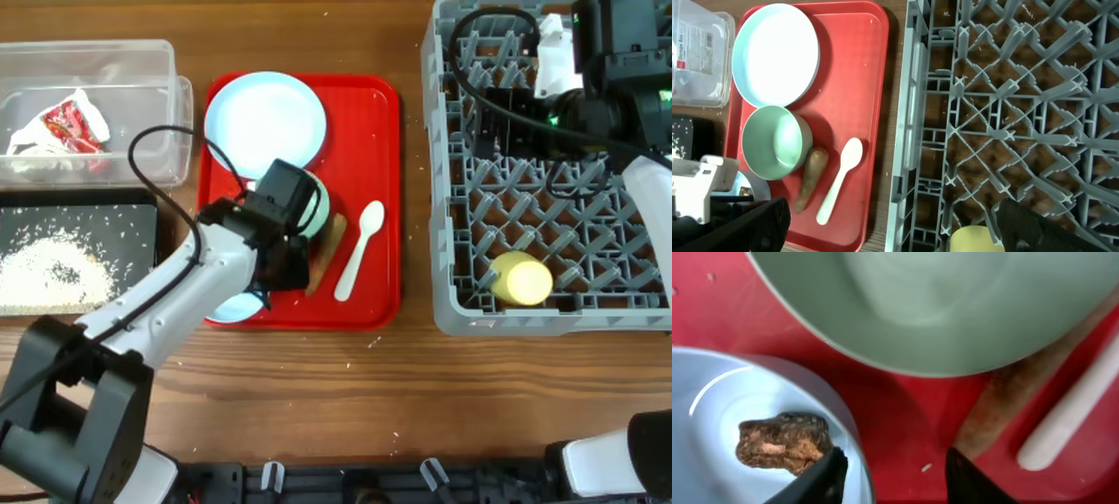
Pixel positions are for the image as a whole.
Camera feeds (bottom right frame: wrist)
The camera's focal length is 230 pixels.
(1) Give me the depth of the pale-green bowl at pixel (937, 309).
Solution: approximately 11.7 cm
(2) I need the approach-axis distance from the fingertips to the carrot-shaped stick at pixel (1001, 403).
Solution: approximately 3.0 cm
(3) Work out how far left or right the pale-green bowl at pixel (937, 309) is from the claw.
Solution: 2.3 cm right
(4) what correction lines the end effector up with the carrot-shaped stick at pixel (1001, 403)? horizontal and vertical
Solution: 5.6 cm right, 0.8 cm up
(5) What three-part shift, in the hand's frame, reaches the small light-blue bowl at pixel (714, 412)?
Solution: 9.3 cm left, 0.5 cm up, 2.5 cm forward
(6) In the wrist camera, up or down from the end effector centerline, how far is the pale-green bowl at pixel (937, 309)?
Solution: 5.3 cm up
